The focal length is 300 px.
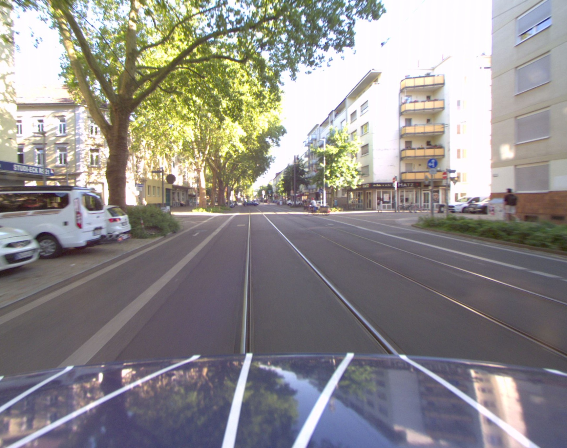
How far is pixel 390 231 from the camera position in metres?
15.6

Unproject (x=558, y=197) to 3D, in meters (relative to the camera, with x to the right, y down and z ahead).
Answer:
(13.22, -1.35, 16.14)

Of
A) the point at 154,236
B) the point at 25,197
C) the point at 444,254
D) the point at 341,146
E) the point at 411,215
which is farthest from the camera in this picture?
the point at 341,146

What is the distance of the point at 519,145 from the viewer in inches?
712

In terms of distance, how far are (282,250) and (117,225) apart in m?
6.28

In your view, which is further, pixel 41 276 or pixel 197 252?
pixel 197 252

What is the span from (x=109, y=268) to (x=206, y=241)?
4731 mm

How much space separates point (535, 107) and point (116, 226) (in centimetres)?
2132

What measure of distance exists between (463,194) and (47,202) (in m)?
40.5

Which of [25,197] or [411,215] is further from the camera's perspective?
[411,215]

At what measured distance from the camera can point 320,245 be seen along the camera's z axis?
35.4 feet

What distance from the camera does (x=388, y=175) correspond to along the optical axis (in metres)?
37.9

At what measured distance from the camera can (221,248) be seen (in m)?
10.4

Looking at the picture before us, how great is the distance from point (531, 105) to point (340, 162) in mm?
19268

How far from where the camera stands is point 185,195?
243 ft

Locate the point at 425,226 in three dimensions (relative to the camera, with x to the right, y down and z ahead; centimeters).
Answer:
(723, 10, 1658)

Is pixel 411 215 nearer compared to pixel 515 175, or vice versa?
pixel 515 175

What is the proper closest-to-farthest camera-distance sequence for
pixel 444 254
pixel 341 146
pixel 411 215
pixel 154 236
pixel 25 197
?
1. pixel 25 197
2. pixel 444 254
3. pixel 154 236
4. pixel 411 215
5. pixel 341 146

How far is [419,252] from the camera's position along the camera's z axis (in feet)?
32.3

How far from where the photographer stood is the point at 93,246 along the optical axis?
27.3ft

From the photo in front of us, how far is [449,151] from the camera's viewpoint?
35.6 meters

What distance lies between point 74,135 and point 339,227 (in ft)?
105

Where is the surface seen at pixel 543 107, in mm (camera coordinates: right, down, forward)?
(13110, -6026, 16547)
